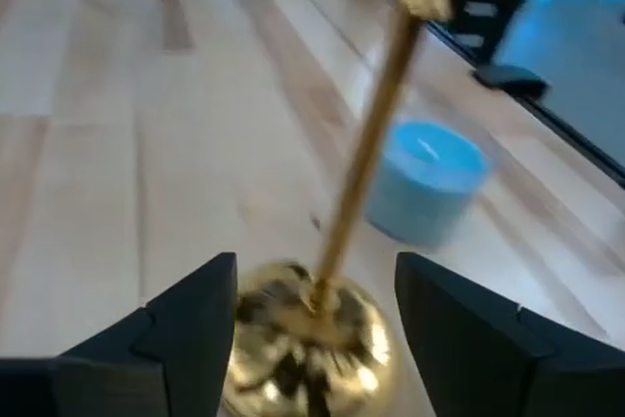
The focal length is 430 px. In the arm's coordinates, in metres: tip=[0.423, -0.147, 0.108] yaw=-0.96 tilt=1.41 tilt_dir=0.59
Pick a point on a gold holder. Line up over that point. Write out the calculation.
Gold holder: at (313, 361)
Going straight down, the gripper lands at: (302, 377)
Offset right in the picture ≈ 0.003 m
Offset up in the picture ≈ 0.005 m
Picture right, in the arm's axes = (cos(yaw), sin(yaw)) = (cos(-0.96), sin(-0.96)) = (0.574, -0.819)
Picture up, in the arm's axes = (-sin(yaw), cos(yaw)) = (0.819, 0.574)
Move = offset right × picture right + offset up × picture up = 0.003 × (0.574, -0.819) + 0.005 × (0.819, 0.574) = (0.006, 0.000) m
Target = tip + move = (0.423, -0.147) + (0.006, 0.000) = (0.429, -0.147) m
Length of the move = √(0.006² + 0.000²) = 0.006 m
Lined up before the move (within 0.02 m)? 0.006 < 0.02, so yes
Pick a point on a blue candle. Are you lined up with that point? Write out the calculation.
Blue candle: at (432, 169)
Going straight down, the gripper lands at: (302, 377)
Offset right in the picture ≈ 0.053 m
Offset up in the picture ≈ 0.075 m
Picture right, in the arm's axes = (cos(yaw), sin(yaw)) = (cos(-0.96), sin(-0.96)) = (0.574, -0.819)
Picture up, in the arm's axes = (-sin(yaw), cos(yaw)) = (0.819, 0.574)
Move = offset right × picture right + offset up × picture up = 0.053 × (0.574, -0.819) + 0.075 × (0.819, 0.574) = (0.092, 0.000) m
Target = tip + move = (0.423, -0.147) + (0.092, 0.000) = (0.515, -0.147) m
Length of the move = √(0.092² + 0.000²) = 0.092 m
Lined up (within 0.02 m)? 0.092 ≥ 0.02, so no
